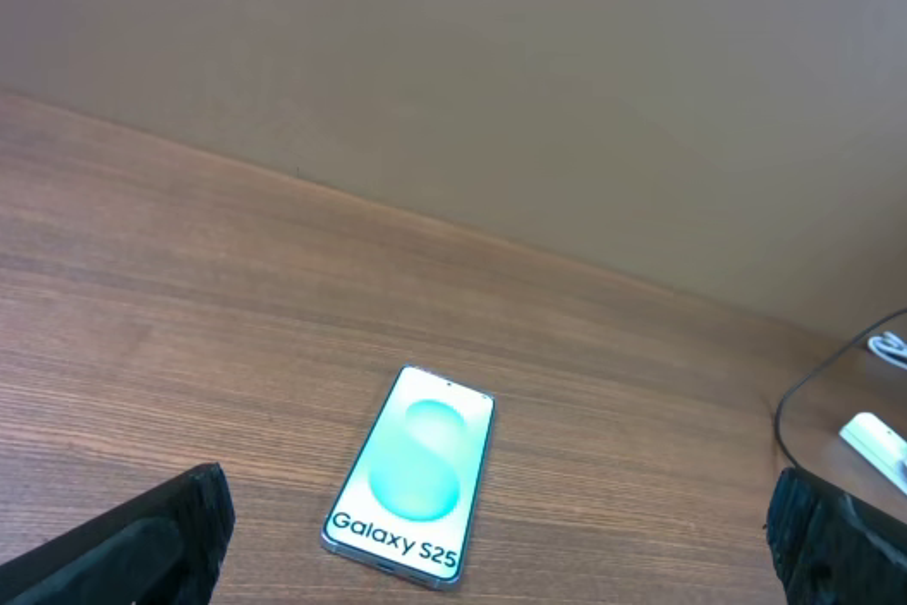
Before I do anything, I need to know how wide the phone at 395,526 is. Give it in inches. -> 2.7
